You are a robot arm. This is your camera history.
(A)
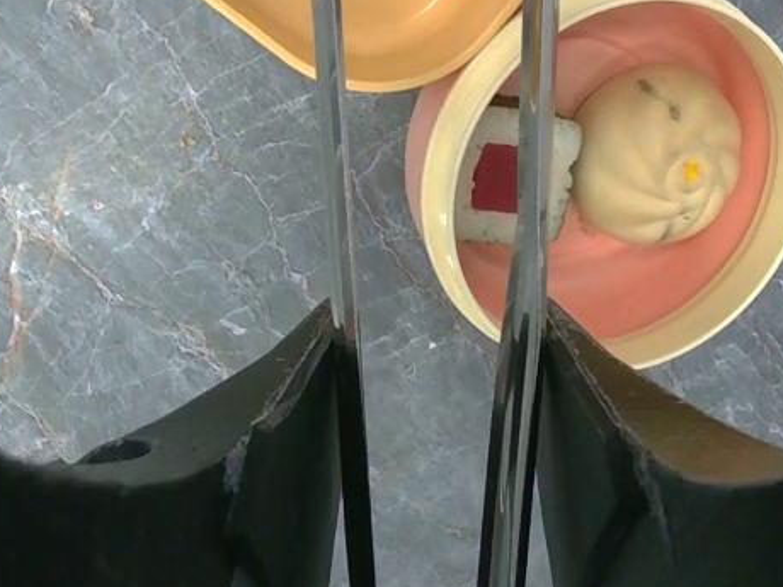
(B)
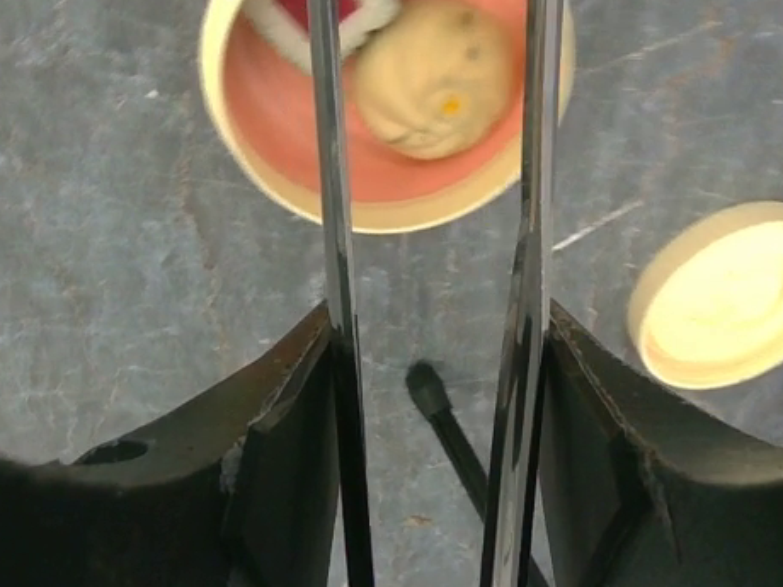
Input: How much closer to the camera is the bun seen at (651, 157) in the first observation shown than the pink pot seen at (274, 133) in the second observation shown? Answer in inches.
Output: 1.4 in
